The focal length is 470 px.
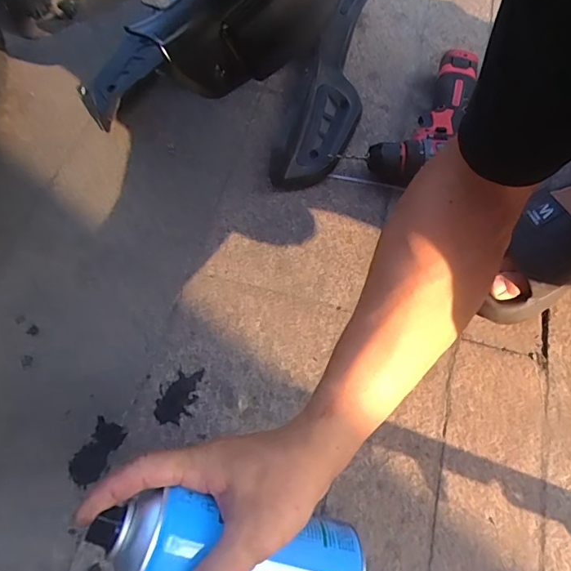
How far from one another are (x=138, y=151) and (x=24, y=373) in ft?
0.879

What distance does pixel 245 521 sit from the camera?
0.955ft

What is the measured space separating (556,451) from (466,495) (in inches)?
4.07

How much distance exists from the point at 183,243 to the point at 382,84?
13.62 inches

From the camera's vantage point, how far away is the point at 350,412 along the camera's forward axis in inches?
12.37

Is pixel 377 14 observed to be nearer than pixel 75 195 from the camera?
No

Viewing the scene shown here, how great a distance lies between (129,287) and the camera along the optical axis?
53.4 cm

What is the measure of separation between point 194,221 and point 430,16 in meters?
0.481

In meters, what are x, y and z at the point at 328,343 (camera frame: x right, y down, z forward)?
(0.048, 0.059, 0.505)

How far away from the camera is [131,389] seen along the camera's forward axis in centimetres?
49.8

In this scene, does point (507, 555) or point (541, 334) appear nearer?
point (507, 555)

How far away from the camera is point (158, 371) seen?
50.3 cm

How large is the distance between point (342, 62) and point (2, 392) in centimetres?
54.8

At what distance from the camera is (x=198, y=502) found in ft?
1.023

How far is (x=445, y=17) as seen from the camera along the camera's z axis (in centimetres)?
64.8

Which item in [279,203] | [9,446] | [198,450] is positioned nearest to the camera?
[198,450]

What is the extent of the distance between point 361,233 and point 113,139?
325mm

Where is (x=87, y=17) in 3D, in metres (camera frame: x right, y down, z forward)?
(-0.189, -0.259, 0.443)

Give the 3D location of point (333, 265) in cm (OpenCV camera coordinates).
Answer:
(5.7, -2.5, 53.2)

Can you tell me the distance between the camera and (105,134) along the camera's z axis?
22.98 inches

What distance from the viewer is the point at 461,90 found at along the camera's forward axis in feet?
1.771

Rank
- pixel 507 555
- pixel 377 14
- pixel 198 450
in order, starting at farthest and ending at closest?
1. pixel 377 14
2. pixel 507 555
3. pixel 198 450

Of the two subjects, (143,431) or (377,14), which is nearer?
(143,431)
